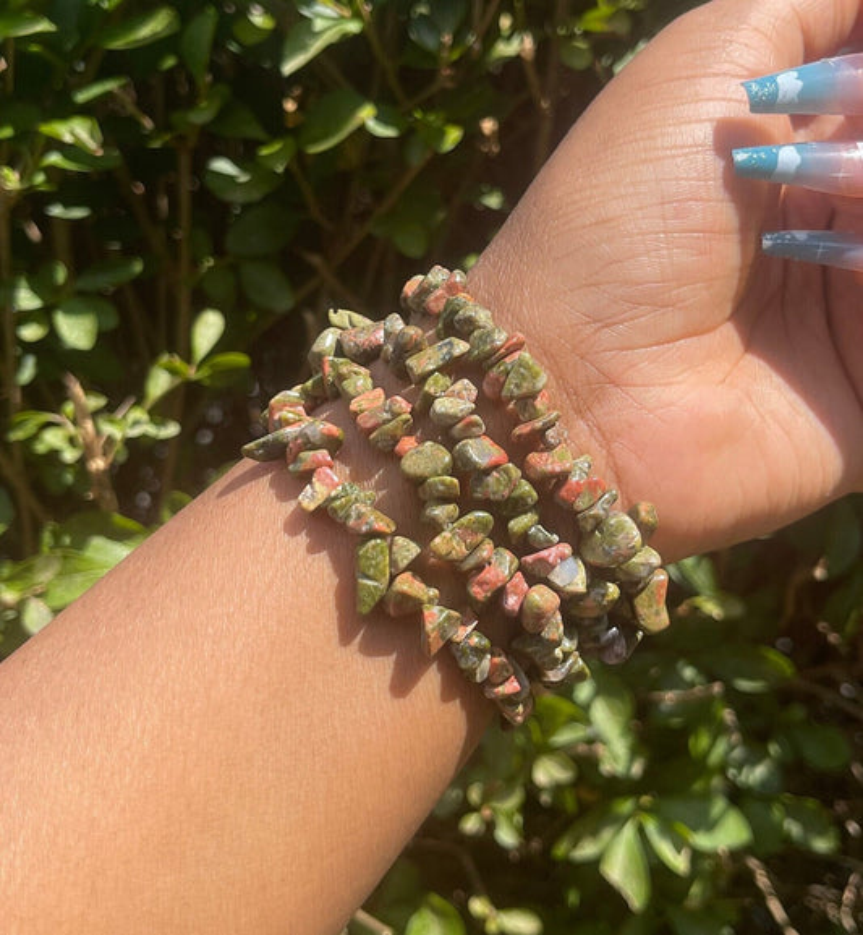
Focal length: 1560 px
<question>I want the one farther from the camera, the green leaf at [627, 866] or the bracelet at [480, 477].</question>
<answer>The green leaf</answer>
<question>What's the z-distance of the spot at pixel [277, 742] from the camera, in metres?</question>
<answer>Around 0.254m</answer>
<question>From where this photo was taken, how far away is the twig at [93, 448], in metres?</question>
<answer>Around 0.306m</answer>
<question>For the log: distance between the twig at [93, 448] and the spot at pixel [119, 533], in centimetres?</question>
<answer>Around 1.8cm</answer>
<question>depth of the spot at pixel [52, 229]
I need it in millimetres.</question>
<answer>Around 319mm</answer>
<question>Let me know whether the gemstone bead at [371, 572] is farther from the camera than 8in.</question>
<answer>Yes</answer>
